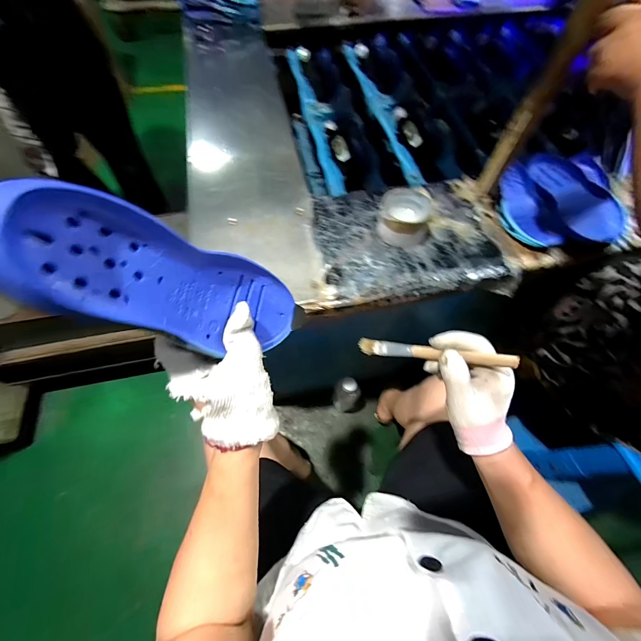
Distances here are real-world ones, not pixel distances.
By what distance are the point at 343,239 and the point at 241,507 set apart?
41.0 cm

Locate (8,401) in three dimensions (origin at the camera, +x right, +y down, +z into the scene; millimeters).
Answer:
(-925, 239, 891)

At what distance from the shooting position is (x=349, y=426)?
96.5 cm

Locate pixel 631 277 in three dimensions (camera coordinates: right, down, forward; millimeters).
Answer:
(473, -66, 458)

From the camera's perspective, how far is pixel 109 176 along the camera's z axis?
1000mm

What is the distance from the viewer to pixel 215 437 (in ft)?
0.831

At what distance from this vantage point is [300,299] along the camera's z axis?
1.563ft

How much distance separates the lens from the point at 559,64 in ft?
1.135

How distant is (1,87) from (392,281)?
38.63 inches

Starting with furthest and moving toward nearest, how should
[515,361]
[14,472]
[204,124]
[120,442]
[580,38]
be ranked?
[120,442] → [14,472] → [204,124] → [580,38] → [515,361]

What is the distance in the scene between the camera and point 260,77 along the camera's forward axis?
71.4cm

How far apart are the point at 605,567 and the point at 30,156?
4.574ft

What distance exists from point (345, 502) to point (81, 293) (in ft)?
1.275

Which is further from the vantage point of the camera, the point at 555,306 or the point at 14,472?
the point at 14,472

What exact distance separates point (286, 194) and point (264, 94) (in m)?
0.320

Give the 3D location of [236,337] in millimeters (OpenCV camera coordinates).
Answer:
(-69, 14, 247)

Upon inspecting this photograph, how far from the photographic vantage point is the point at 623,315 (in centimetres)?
43.7

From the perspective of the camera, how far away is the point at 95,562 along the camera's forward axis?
1013 mm

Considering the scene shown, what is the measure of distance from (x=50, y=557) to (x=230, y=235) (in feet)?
4.062

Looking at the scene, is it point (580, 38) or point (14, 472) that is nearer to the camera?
point (580, 38)

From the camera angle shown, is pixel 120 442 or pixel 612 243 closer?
pixel 612 243

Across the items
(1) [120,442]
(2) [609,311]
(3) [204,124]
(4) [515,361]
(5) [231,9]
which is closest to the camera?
(4) [515,361]

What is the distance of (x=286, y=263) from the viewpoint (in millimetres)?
501
